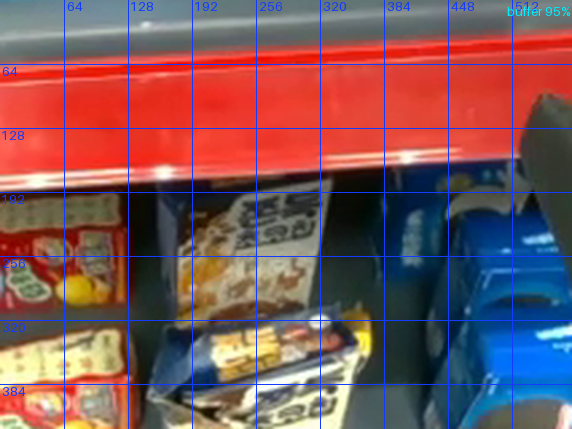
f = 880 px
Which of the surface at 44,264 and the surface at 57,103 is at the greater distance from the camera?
the surface at 44,264
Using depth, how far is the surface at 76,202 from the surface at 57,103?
approximately 336mm
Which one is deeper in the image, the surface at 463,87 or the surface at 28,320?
the surface at 28,320
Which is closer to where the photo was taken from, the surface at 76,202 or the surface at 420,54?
the surface at 420,54
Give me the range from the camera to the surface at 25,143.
approximately 268mm
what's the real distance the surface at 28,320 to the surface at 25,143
approximately 394mm
